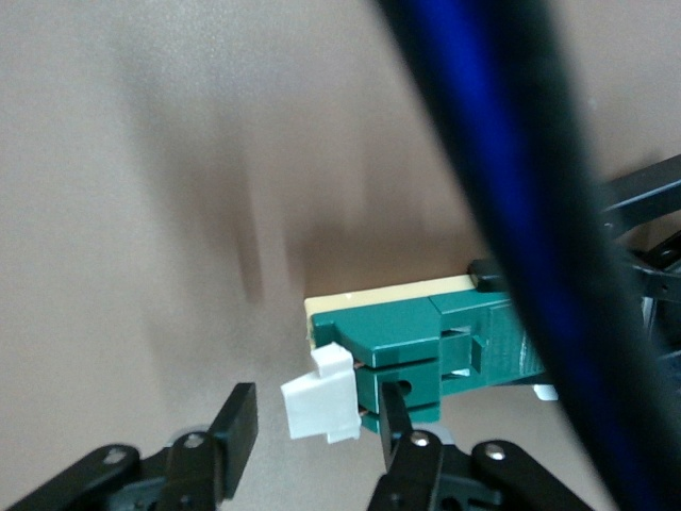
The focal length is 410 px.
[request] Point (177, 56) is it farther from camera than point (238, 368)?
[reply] No.
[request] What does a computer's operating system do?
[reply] It manages the computer's hardware and lets other programs run on it.
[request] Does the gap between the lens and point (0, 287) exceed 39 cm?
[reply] No.
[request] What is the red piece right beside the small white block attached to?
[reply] The piece beside the white block is green, not red, and it has a cream-coloured strip along its top edge.
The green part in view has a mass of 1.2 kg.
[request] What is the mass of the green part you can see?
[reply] The green part has a mass of 1.2 kg.
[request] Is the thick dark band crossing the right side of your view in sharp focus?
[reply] No, it looks blurry and out of focus.
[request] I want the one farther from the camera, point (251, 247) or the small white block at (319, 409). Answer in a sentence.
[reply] Between point (251, 247) and the small white block at (319, 409), the one lying at greater depth is point (251, 247).
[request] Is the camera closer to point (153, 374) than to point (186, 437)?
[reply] No.
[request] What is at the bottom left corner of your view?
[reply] It is a black jointed gripper finger with visible screws.
